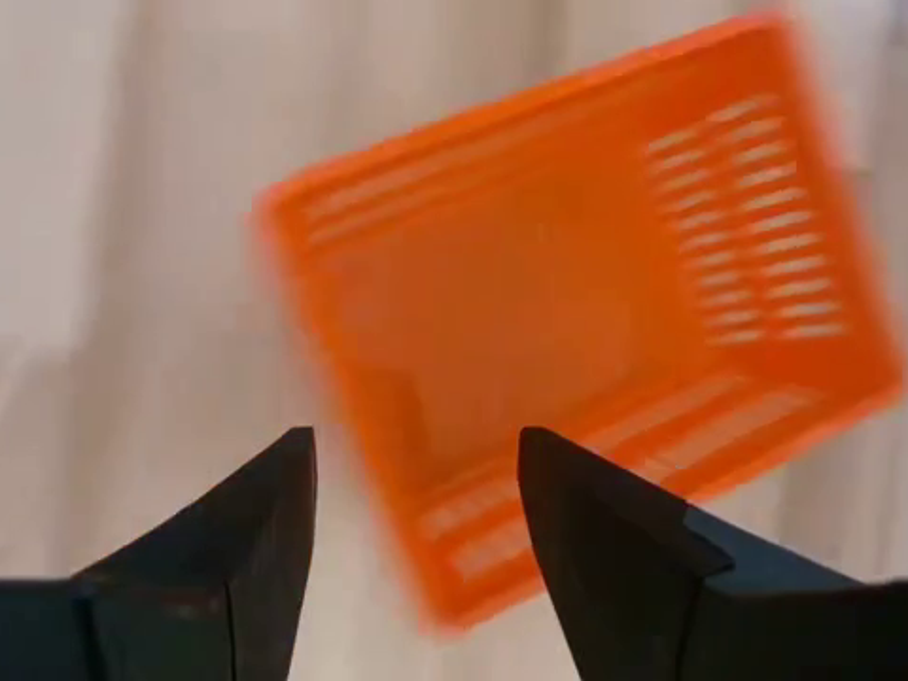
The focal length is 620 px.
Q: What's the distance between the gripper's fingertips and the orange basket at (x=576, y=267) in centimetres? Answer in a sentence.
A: I estimate 12.3 cm.
